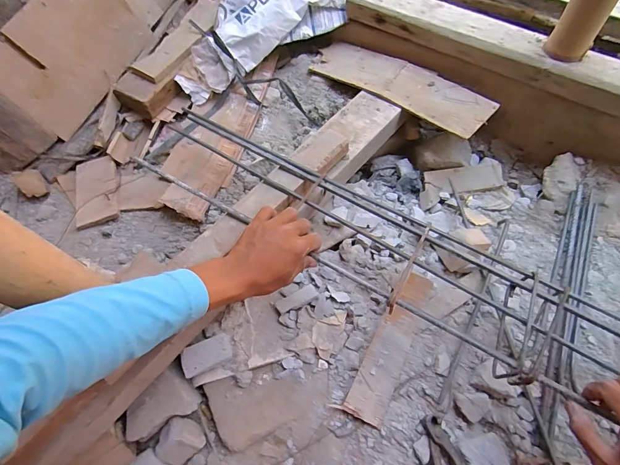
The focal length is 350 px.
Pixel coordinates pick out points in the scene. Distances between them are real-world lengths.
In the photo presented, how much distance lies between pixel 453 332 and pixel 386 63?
607mm

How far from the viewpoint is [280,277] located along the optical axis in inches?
17.36

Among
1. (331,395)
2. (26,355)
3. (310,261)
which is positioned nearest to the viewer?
(26,355)

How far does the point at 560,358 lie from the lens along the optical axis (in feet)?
1.798

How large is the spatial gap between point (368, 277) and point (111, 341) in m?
0.446

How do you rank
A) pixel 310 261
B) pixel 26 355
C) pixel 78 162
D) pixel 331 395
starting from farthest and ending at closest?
pixel 78 162
pixel 331 395
pixel 310 261
pixel 26 355

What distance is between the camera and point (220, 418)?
54.1 centimetres

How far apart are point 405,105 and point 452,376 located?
0.514 m

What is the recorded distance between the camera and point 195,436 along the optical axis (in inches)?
21.15

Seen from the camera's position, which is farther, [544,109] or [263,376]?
[544,109]

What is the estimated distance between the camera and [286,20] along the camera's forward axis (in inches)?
31.28

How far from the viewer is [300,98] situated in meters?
0.829

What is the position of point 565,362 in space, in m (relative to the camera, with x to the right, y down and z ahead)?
(0.398, 0.203, 0.542)

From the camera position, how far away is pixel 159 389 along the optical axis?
0.528 metres

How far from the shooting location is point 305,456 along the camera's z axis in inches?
21.16

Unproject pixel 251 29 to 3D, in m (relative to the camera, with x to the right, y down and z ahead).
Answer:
(-0.131, -0.455, 0.782)

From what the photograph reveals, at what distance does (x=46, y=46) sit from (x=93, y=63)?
0.088 metres

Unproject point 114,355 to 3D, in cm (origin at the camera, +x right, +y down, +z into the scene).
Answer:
(-16.5, 10.4, 29.4)

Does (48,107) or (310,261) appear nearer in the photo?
(310,261)

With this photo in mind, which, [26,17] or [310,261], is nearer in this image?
[310,261]

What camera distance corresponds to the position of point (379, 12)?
2.475ft

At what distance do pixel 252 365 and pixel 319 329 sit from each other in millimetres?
123

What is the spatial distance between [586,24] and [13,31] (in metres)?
1.044
